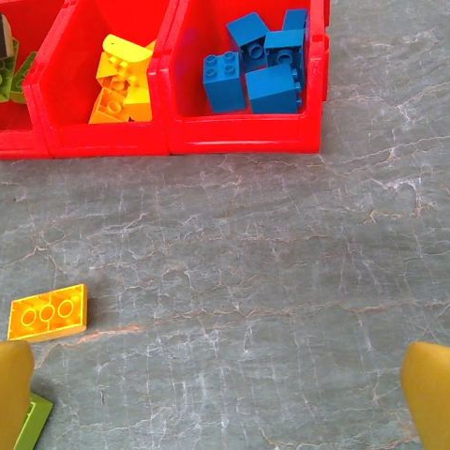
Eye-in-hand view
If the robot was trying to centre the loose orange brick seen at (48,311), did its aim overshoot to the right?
yes
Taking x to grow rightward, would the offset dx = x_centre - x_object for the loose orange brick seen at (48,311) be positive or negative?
positive
